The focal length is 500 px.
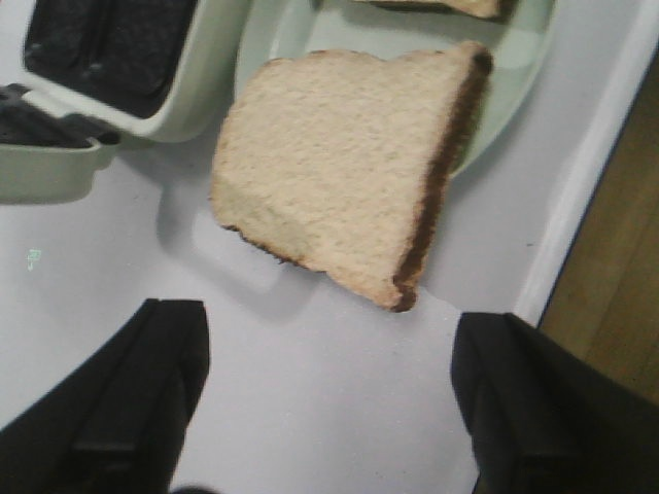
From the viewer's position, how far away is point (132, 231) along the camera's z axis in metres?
0.398

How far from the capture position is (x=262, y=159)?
0.258 m

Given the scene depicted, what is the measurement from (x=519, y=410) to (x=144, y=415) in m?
0.057

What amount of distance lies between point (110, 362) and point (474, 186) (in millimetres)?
175

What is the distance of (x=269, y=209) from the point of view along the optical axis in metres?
0.250

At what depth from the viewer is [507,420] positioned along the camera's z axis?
0.078 meters

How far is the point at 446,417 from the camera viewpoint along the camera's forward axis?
0.725ft

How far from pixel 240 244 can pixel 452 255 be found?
5.68 inches

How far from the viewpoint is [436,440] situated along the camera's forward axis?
0.223 m

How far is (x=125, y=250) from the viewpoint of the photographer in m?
0.402

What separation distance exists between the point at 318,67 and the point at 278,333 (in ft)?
0.484

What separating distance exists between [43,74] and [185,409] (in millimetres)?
395

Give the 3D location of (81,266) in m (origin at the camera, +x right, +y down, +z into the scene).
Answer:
(-0.217, 0.037, 0.445)

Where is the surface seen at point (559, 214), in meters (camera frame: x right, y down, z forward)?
(0.090, -0.004, 0.200)

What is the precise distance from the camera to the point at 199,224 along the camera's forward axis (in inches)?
13.63

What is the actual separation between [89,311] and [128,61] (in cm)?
21.8

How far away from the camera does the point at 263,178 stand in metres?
0.255

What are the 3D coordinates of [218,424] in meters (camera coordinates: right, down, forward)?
(-0.068, 0.123, 0.311)

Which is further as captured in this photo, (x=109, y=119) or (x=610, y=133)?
(x=109, y=119)

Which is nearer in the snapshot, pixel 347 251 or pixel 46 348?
pixel 347 251

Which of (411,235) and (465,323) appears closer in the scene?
(465,323)

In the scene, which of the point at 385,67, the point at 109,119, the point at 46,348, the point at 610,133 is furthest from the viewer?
the point at 46,348

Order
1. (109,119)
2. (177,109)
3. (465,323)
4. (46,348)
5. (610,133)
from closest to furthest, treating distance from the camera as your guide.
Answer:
1. (465,323)
2. (610,133)
3. (177,109)
4. (109,119)
5. (46,348)
